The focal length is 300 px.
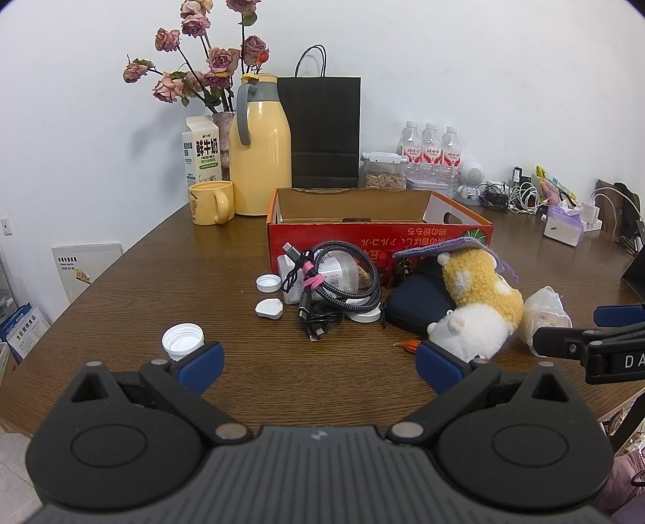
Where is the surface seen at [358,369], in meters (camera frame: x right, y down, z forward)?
(0.032, 0.086, 0.248)

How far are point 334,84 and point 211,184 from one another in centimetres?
38.3

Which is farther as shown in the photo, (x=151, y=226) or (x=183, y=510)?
(x=151, y=226)

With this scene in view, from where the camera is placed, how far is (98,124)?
2.373 ft

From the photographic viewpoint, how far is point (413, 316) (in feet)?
0.930

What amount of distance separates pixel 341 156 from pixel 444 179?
0.325 meters

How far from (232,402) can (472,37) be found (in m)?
1.078

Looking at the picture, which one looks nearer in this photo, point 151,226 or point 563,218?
point 563,218

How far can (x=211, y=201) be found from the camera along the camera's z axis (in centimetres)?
56.2

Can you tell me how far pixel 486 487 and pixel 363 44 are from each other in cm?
93.3

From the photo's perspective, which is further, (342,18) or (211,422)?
(342,18)

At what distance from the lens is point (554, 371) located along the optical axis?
72mm

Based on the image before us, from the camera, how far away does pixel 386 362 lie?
0.836 feet

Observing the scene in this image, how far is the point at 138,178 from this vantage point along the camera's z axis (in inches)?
32.37

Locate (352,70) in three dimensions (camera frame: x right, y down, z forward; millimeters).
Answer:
(89, -561, 712)

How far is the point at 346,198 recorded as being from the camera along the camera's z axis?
58.9cm

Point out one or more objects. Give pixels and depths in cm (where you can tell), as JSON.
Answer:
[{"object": "clear bottle", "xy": [336, 275]}, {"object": "table", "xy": [169, 282], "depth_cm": 37.9}]

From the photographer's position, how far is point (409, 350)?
264mm
